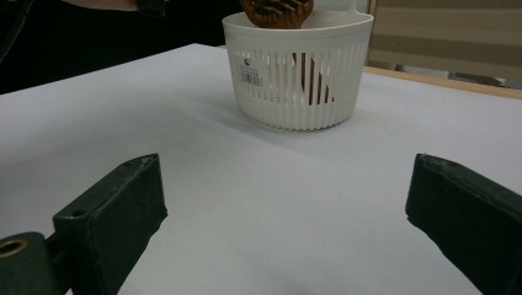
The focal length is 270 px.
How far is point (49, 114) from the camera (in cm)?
35.7
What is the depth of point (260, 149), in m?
0.26
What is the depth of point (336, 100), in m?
0.27
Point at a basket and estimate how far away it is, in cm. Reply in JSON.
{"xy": [296, 66], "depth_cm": 23.9}
